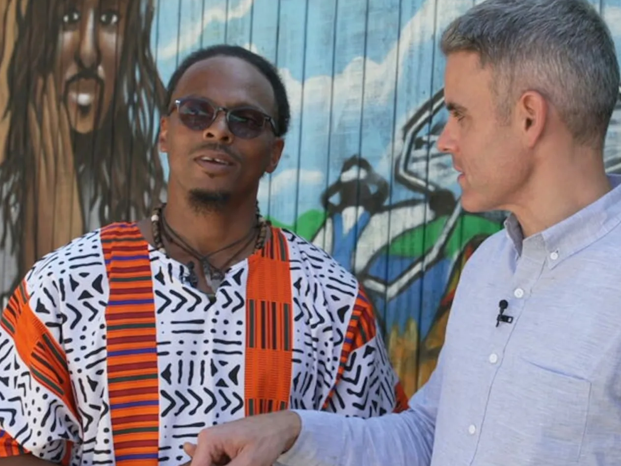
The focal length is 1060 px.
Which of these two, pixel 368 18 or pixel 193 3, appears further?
pixel 193 3

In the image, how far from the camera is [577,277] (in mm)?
1537

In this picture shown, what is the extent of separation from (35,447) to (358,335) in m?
0.69

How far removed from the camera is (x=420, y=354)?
300 centimetres

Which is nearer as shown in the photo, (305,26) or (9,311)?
(9,311)

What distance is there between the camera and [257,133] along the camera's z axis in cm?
225

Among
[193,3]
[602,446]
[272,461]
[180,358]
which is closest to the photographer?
[602,446]

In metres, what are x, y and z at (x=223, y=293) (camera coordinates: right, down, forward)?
(-0.18, 0.12, 2.19)

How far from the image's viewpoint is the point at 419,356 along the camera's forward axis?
9.86 feet

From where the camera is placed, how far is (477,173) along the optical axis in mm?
1657

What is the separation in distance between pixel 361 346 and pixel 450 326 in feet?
1.43

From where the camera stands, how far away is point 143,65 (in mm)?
4169

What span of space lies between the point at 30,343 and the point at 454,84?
3.27 feet

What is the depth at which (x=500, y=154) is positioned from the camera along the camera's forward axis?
63.7 inches

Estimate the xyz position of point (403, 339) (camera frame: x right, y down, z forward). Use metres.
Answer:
(0.27, 0.31, 3.06)

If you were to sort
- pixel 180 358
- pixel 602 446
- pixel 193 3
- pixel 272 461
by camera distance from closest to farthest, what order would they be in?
pixel 602 446
pixel 272 461
pixel 180 358
pixel 193 3

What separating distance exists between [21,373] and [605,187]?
1186mm

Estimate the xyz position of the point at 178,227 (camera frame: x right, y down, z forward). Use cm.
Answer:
(-28, -1, 227)

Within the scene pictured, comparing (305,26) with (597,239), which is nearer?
(597,239)

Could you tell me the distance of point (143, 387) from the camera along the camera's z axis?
2.11 metres

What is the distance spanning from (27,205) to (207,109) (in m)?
2.82

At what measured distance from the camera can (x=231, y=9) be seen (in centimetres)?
377

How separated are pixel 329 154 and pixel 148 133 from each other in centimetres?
103
